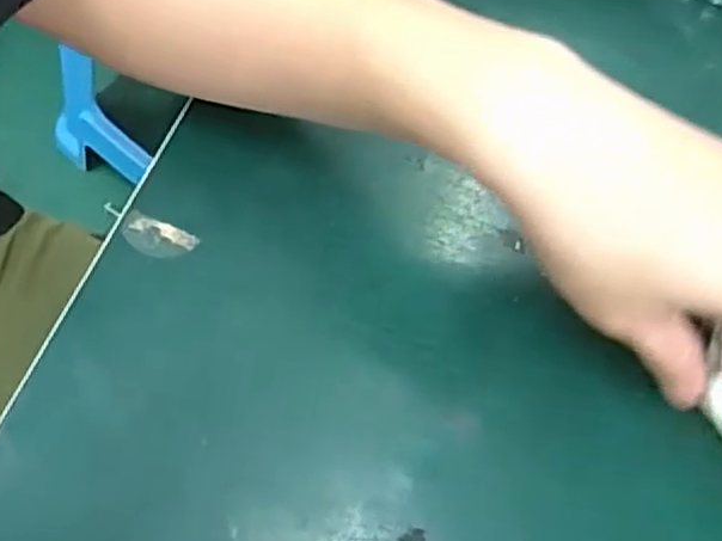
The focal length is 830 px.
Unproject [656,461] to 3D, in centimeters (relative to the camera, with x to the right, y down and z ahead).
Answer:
(11.3, 7.4, 33.1)

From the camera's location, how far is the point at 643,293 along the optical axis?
27.2 cm

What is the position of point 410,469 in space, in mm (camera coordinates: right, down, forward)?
(18, 76, 317)

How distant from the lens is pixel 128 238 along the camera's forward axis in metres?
0.333

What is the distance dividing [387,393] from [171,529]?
97mm

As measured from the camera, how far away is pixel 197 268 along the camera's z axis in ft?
1.102

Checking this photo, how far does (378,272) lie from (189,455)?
10.8 centimetres

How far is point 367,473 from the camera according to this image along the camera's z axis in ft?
1.033

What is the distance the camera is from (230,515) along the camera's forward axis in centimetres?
30.0

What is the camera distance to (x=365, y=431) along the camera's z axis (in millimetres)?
321

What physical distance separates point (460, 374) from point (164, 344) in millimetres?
118

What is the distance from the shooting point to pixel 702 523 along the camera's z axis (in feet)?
1.073

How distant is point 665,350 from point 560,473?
0.061 meters

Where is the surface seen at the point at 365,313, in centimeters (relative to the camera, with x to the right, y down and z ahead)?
(0.1, 1.8, 34.3)

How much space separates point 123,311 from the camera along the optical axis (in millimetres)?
325

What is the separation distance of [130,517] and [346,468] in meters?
0.081

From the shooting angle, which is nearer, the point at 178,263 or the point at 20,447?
the point at 20,447

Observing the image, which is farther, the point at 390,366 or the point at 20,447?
the point at 390,366

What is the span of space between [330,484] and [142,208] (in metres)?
0.135

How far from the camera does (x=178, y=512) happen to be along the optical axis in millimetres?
298
